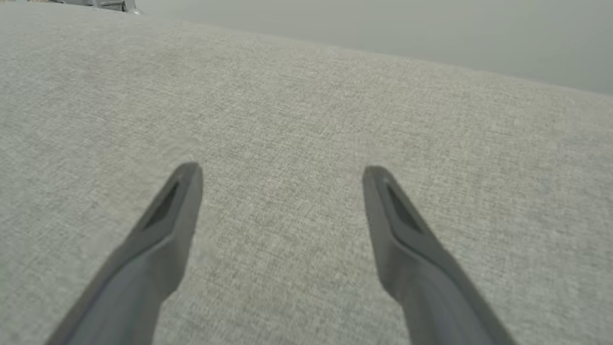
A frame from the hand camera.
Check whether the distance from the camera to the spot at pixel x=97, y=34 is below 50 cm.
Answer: Yes.
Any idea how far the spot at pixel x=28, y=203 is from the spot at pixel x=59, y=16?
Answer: That's roughly 27.5 cm.
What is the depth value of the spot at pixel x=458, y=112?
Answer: 21.2 cm or so.
